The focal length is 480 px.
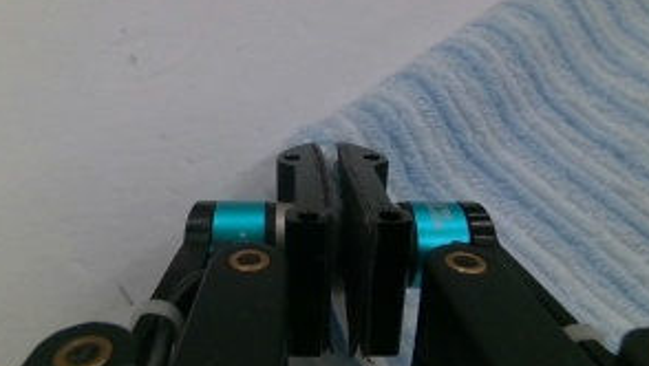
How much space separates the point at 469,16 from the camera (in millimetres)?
181

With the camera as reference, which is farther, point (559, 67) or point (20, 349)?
point (559, 67)

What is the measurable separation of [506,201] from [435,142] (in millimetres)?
22

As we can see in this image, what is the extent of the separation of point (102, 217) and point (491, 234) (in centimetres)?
8.6

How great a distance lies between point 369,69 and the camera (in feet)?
0.51

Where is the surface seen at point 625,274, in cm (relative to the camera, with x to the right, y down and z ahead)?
(6.6, 2.0, 11.3)

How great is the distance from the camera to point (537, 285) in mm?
73

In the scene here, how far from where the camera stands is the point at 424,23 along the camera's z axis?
174 mm

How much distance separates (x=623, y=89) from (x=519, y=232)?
8.4 centimetres

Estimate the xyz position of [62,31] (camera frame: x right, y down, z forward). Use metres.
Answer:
(-0.080, -0.046, 0.138)

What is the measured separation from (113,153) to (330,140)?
0.186 ft

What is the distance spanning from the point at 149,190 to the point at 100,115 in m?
0.03

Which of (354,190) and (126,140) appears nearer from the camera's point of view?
(354,190)

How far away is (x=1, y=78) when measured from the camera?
125 mm

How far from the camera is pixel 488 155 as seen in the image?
5.18 inches

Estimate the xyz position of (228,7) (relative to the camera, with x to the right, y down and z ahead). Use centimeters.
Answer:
(-3.3, -5.9, 15.7)

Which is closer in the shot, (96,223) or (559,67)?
(96,223)

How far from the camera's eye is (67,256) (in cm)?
10.6

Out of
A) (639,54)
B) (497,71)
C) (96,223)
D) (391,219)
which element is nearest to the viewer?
(391,219)

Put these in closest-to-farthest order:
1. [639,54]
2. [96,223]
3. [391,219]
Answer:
[391,219]
[96,223]
[639,54]

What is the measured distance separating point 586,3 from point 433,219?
5.33 inches

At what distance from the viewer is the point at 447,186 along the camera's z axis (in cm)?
12.1

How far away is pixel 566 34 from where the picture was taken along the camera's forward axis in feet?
0.55
